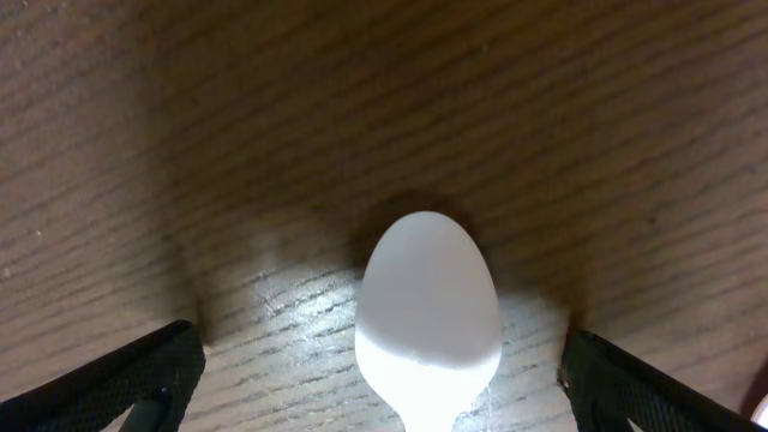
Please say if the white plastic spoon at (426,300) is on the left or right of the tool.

Right

